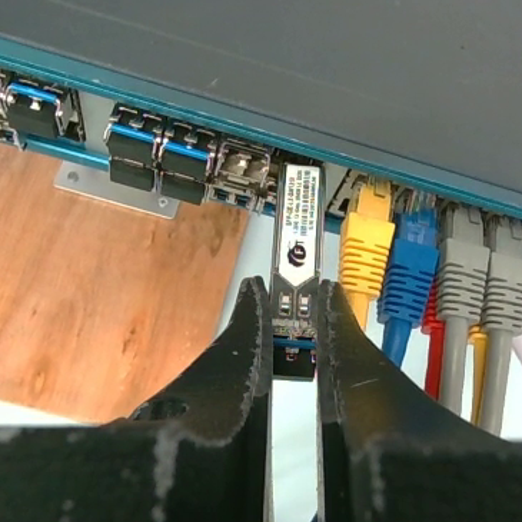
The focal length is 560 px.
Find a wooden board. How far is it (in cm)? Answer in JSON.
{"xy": [52, 299], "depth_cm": 41.4}
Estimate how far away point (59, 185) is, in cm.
44.7
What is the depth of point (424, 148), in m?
0.158
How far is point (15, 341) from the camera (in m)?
0.398
